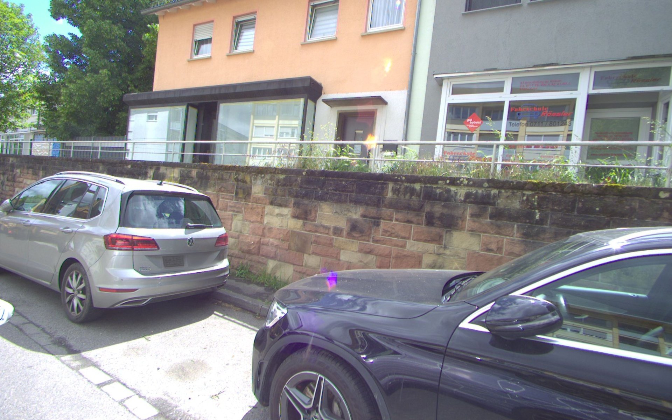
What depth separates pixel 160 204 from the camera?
3.92 metres

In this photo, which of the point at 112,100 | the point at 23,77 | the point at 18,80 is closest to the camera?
the point at 112,100

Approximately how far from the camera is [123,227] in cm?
357

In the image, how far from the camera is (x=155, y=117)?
13.2 meters

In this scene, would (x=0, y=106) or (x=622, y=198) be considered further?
(x=0, y=106)

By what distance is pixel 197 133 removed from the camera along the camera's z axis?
1232 cm

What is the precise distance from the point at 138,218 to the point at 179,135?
9.51 metres

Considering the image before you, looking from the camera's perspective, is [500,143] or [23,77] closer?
[500,143]

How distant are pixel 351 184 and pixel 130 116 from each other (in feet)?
40.2

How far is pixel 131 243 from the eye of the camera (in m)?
3.54

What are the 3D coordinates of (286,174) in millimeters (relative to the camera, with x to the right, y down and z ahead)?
(-799, -682, 5452)

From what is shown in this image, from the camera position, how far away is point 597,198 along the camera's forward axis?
3464 millimetres

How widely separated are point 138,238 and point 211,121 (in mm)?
9876

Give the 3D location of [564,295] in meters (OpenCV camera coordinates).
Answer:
(1.78, 0.58, 2.72)

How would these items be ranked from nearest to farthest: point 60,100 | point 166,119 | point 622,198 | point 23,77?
point 622,198
point 166,119
point 60,100
point 23,77

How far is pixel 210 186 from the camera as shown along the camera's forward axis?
6.40 metres

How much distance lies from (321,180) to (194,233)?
1.94 m

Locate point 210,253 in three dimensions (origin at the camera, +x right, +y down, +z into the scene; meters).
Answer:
(-1.62, 0.42, 4.39)

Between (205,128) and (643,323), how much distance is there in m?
12.6

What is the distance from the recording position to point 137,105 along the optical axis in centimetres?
1313

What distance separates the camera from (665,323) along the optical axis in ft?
7.81

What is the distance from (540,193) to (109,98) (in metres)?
16.0

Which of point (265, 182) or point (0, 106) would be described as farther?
point (0, 106)
